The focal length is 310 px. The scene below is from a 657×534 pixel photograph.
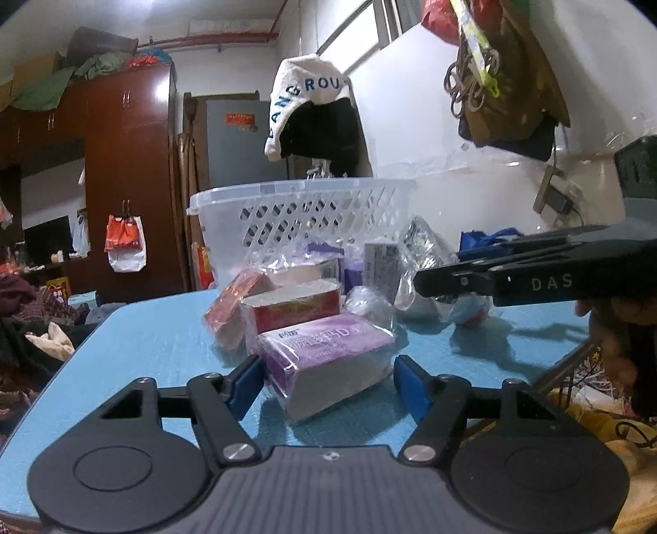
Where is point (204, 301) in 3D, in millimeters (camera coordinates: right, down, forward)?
(-161, 12, 378)

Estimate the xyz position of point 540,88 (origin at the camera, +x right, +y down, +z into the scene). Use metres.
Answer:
(0.428, -0.410, 0.399)

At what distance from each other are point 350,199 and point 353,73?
1521 mm

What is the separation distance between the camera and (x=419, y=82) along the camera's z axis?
96.8cm

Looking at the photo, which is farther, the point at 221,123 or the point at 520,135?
the point at 221,123

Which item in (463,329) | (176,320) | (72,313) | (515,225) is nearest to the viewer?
(463,329)

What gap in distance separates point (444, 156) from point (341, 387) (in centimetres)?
106.7

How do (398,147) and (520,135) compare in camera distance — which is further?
(398,147)

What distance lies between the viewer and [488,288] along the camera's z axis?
13.4cm

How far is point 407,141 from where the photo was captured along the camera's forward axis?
114.2 cm

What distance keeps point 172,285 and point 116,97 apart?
176.7cm

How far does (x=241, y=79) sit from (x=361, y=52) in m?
1.918

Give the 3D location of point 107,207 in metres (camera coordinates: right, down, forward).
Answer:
(-1.792, -0.690, 1.945)

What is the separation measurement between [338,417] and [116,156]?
2707 mm

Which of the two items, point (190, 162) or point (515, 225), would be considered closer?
point (515, 225)

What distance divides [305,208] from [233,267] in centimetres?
9.8

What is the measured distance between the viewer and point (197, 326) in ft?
0.939

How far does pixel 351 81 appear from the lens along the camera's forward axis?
1.426 m

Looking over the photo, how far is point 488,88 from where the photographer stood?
0.457 m

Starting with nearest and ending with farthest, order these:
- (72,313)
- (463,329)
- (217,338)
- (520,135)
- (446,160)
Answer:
(217,338), (463,329), (520,135), (446,160), (72,313)

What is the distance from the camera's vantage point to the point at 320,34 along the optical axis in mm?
1598

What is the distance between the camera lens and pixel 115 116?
1.759 meters

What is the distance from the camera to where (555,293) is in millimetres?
111
